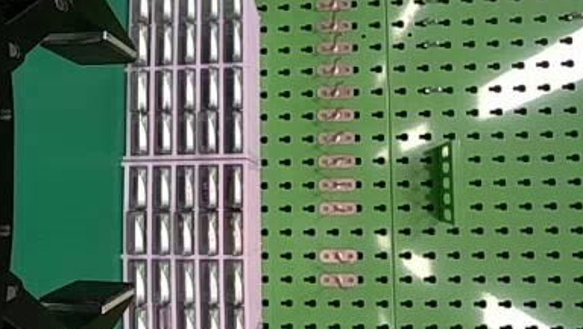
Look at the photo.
Operator: What distance is there between point 53,232 and point 489,275? (in cm)
Robot: Around 76.8 cm.
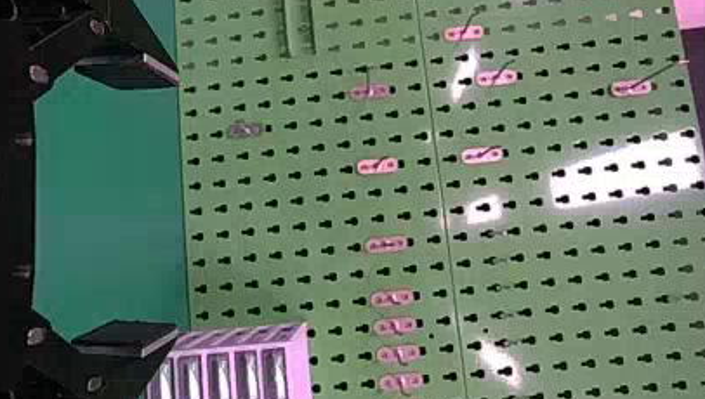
Operator: What distance is there between point 214,186 and point 254,238? (in cm)
Robot: Around 13.2 cm.
